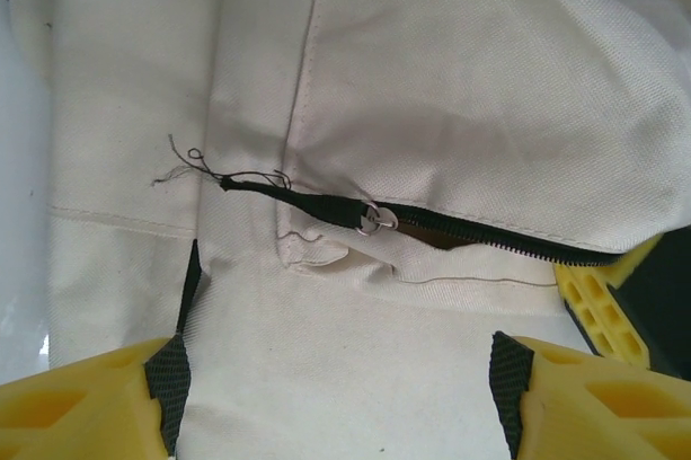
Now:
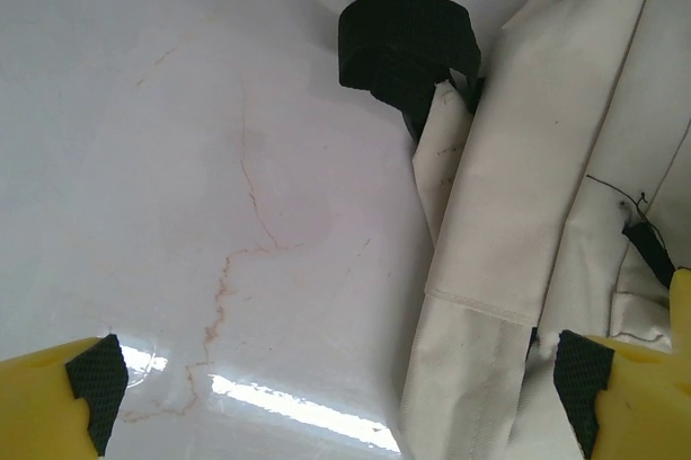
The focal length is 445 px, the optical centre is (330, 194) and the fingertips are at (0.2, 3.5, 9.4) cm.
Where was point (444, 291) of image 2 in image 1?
[65, 207]
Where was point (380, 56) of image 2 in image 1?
out of view
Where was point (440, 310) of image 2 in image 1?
[71, 233]
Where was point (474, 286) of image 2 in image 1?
[104, 197]
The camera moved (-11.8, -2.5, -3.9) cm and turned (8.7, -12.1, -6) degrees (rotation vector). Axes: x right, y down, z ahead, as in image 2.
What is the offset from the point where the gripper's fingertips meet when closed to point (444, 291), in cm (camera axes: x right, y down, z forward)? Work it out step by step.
In image 1: (65, 207)
Lens distortion: small
Without the rotation = (65, 207) rotated by (-8.7, 12.1, 6) degrees = (174, 250)
Disparity in x = 174 - 444 = -270 px
Pixels from centre = 174 - 330 = -156 px
Depth = (focal length * move right - pixels from centre * move ahead) / disparity = (445 * (-11.8) - (-156) * (-3.9)) / (-270) = (-5251 - 608.4) / (-270) = -5859.4 / (-270) = 21.7 cm
Right of the camera = (x - centre x) * depth / focal length = (444 - 330) * 21.7 / 445 = 5.6 cm
Down from the camera = (y - centre y) * depth / focal length = (291 - 194) * 21.7 / 445 = 4.7 cm
Offset = (right, down, depth) - fingertips = (5.6, 4.7, 21.7) - (0.2, 3.5, 9.4) = (5.4, 1.2, 12.3) cm
Between the fingers? no
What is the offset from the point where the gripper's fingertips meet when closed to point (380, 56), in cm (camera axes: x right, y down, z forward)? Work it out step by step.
In image 1: out of view, so can't triangulate
Estimated depth ~ 20.5 cm
Right of the camera = (x - centre x) * depth / focal length = (380 - 330) * 20.5 / 445 = 2.3 cm
Down from the camera = (y - centre y) * depth / focal length = (56 - 194) * 20.5 / 445 = -6.4 cm
Offset = (right, down, depth) - fingertips = (2.3, -6.4, 20.5) - (0.2, 3.5, 9.4) = (2.1, -9.9, 11.1) cm
Between the fingers? no
